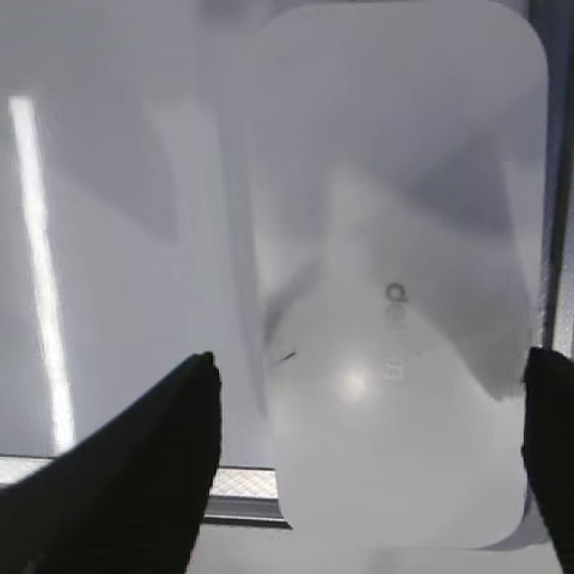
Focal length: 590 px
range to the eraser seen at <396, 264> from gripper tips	1 in
